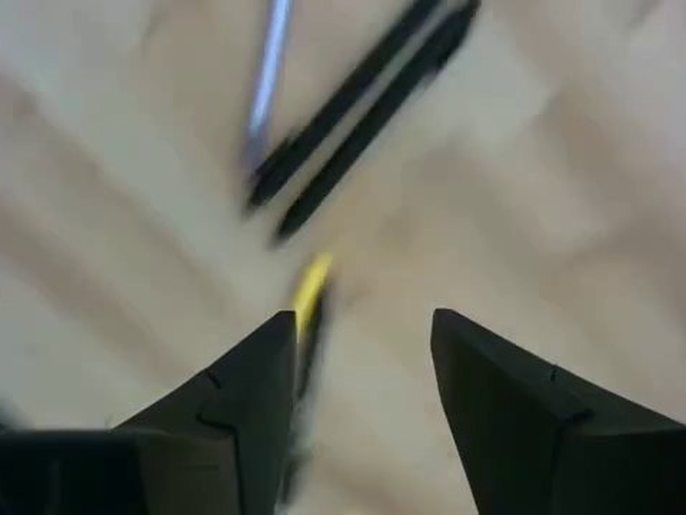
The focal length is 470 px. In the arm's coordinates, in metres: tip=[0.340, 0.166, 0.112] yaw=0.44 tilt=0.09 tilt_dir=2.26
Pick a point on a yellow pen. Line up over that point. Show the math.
Yellow pen: pixel (309, 292)
Where the gripper would land: (359, 230)
Error right in the image: about -0.024 m
Error up in the image: about -0.031 m
Image right, in the arm's axes = (cos(yaw), sin(yaw)) = (cos(0.44), sin(0.44)) = (0.905, 0.426)
Image up, in the arm's axes = (-sin(yaw), cos(yaw)) = (-0.426, 0.905)
Move = error right * image right + error up * image up = -0.024 * (0.905, 0.426) + (-0.031) * (-0.426, 0.905) = (-0.009, -0.038) m
New position = tip + move = (0.340, 0.166) + (-0.009, -0.038) = (0.331, 0.128) m
Length of the move = sqrt((-0.009)^2 + (-0.038)^2) = 0.039 m
Lined up to begin with (within 0.02 m)? 0.039 >= 0.02, so no
